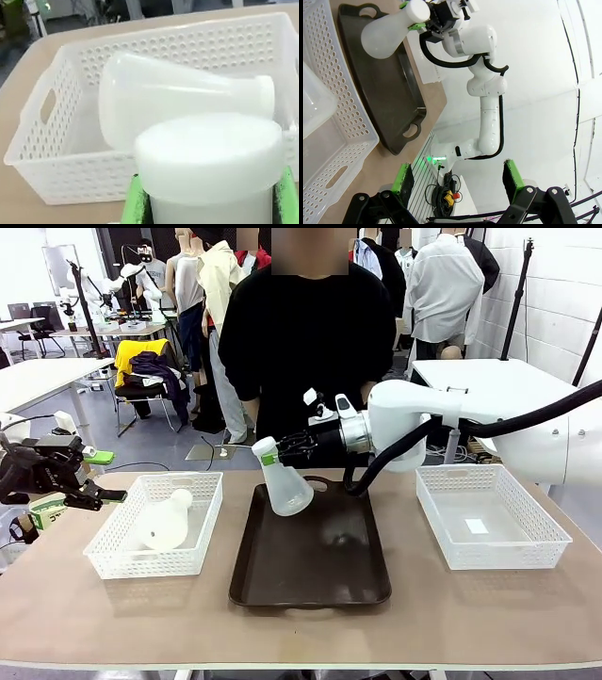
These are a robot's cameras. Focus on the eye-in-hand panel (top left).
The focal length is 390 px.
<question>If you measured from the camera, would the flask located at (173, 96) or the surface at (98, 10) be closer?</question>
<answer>That would be the flask located at (173, 96).</answer>
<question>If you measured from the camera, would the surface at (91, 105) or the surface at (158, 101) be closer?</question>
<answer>That would be the surface at (158, 101).</answer>
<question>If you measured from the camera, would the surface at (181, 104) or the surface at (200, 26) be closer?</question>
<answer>That would be the surface at (181, 104).</answer>
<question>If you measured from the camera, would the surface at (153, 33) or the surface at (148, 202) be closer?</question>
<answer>That would be the surface at (148, 202).</answer>
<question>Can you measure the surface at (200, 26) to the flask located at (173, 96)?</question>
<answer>About 12.1 centimetres apart.</answer>
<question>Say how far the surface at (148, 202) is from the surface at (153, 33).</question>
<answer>Roughly 35.6 centimetres.</answer>
